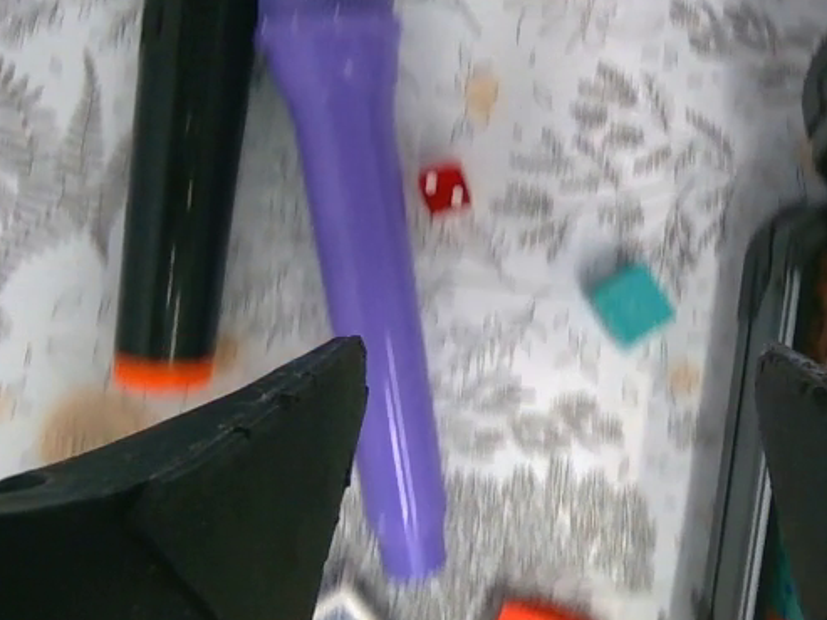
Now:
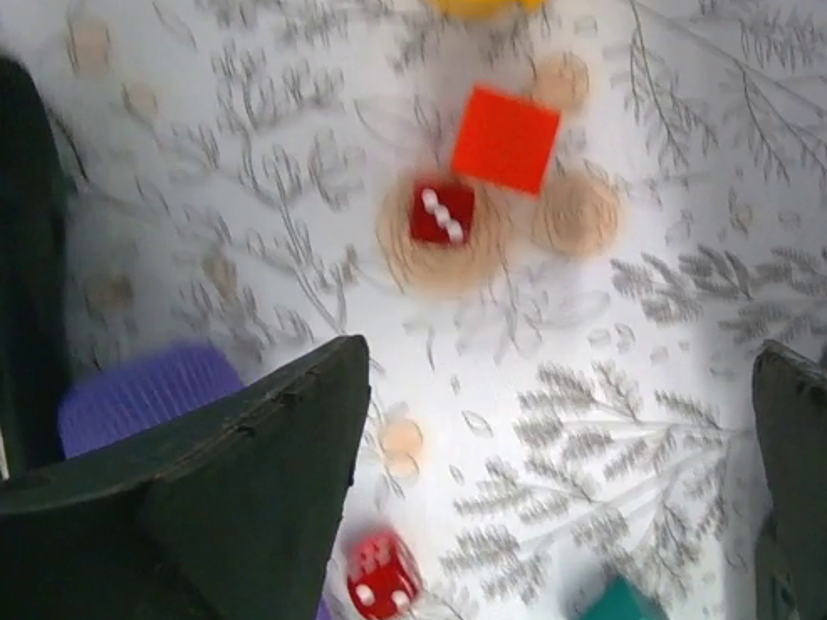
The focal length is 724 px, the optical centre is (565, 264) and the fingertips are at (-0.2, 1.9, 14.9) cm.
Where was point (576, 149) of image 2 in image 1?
out of view
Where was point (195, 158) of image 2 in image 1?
out of view
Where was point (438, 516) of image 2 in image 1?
[495, 162]
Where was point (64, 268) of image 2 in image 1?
out of view
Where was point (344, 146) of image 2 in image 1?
out of view
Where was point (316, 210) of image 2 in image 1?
out of view
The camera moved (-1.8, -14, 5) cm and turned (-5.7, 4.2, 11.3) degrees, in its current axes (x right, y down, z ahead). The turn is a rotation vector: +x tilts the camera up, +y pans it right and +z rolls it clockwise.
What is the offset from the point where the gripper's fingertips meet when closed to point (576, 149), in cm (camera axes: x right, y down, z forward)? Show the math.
Match in image 1: out of view, so can't triangulate
Depth by eye ≈ 22.2 cm
Right of the camera = (x − centre x) × depth / focal length = (576 − 565) × 22.2 / 724 = 0.3 cm
Down from the camera = (y − centre y) × depth / focal length = (149 − 264) × 22.2 / 724 = -3.5 cm
Offset = (right, down, depth) − fingertips = (0.3, -3.5, 22.2) − (-0.2, 1.9, 14.9) = (0.5, -5.4, 7.3) cm
Between the fingers? no
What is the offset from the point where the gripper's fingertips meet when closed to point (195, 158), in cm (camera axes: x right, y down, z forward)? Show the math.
Match in image 1: out of view, so can't triangulate
Depth by eye ≈ 20.0 cm
Right of the camera = (x − centre x) × depth / focal length = (195 − 565) × 20.0 / 724 = -10.2 cm
Down from the camera = (y − centre y) × depth / focal length = (158 − 264) × 20.0 / 724 = -2.9 cm
Offset = (right, down, depth) − fingertips = (-10.2, -2.9, 20.0) − (-0.2, 1.9, 14.9) = (-10.0, -4.8, 5.1) cm
Between the fingers? no
